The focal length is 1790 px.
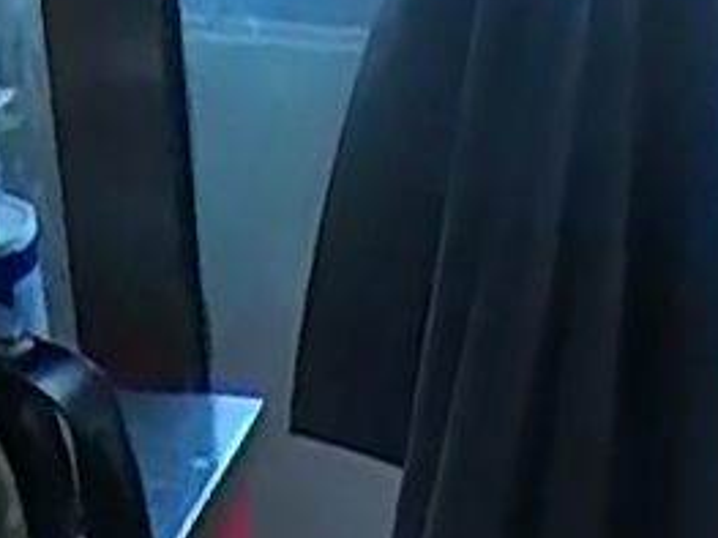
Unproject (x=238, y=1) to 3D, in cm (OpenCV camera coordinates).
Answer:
(-6.9, -15.2, 102.1)

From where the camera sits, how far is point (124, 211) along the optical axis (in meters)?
0.863

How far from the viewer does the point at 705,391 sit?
2.066 ft

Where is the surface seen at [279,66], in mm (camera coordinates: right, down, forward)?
(-45, -113, 1004)

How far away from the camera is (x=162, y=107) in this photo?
2.660ft

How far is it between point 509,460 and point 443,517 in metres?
0.063

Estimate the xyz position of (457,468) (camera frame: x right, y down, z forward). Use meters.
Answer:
(0.042, 0.085, 0.767)

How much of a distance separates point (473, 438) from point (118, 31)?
0.241m

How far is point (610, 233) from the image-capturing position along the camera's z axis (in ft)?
1.921

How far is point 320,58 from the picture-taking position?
3.246ft

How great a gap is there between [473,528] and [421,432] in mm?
55

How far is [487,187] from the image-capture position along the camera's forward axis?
618 millimetres

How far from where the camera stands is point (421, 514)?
802 millimetres

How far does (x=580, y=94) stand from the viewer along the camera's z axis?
0.523 m

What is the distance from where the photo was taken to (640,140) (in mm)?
520
